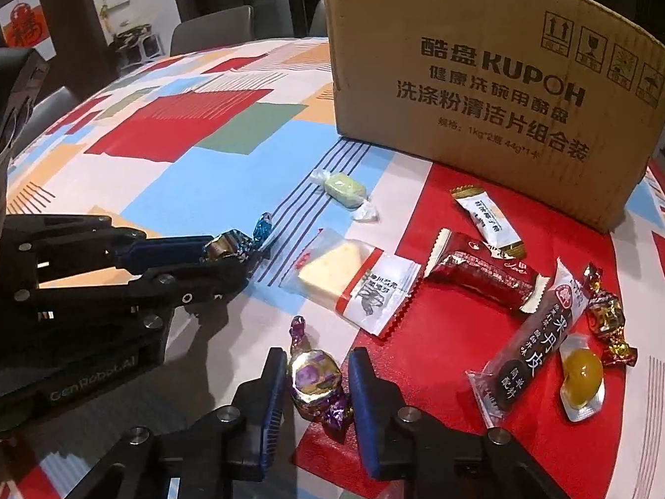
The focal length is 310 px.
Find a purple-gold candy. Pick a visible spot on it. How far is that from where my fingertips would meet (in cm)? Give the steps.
Where the fingertips would meet: pixel (319, 358), depth ≈ 12.9 cm
Purple-gold candy: pixel (319, 396), depth ≈ 10.8 cm
Forward = object depth - fingertip depth = 10.8 - 12.9 = -2.1 cm
Right of the fingertips ≈ 0.0 cm
Down from the fingertips ≈ 0.9 cm
Total distance = √(forward² + right² + down²) = √((-2.1)² + 0.0² + 0.9²) = 2.3 cm
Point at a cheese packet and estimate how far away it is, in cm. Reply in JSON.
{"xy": [363, 282], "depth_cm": 14.2}
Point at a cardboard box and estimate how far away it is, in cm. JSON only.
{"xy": [501, 76], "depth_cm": 12.5}
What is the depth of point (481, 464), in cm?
6.1
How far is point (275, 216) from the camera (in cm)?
18.7
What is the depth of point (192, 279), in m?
0.128
